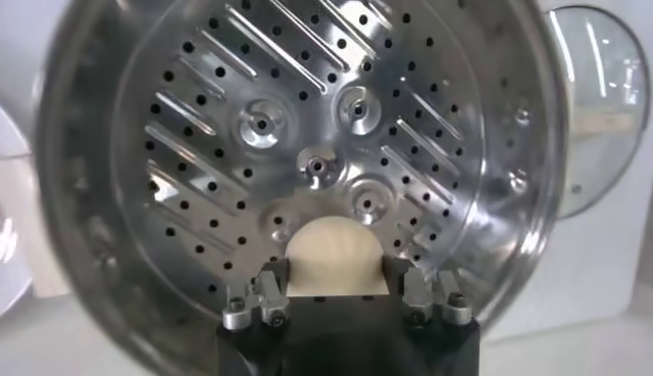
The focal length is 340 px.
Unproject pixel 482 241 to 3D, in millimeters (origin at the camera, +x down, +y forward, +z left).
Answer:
(38, 269, -123)

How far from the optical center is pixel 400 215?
0.279 meters

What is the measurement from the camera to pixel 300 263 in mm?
222

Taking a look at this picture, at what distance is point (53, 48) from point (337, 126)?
0.549ft

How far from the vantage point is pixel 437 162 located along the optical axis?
0.279 meters

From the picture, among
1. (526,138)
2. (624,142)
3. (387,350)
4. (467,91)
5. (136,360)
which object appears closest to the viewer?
(387,350)

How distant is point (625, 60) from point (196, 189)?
59.7cm

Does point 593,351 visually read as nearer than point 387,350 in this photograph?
No

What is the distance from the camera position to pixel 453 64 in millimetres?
262

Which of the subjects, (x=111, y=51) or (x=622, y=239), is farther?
(x=622, y=239)

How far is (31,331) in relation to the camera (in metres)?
0.379

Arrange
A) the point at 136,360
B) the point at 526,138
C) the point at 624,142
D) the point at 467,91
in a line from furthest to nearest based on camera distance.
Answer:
1. the point at 624,142
2. the point at 467,91
3. the point at 526,138
4. the point at 136,360

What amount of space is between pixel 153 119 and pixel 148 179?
4.2 centimetres

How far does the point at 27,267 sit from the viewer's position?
350 mm

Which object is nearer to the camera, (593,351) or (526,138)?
(526,138)

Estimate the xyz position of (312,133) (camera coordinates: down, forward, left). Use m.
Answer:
(-0.045, 0.252, 0.012)

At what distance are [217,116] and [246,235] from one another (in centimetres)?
9.1

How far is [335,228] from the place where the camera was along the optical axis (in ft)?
0.747

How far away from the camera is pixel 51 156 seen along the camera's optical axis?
0.160m

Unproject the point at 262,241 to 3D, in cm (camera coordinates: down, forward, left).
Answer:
(3.7, 26.4, 5.2)

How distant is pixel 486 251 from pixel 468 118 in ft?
0.355

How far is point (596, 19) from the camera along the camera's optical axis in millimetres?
449

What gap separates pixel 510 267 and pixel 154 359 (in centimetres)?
23.7
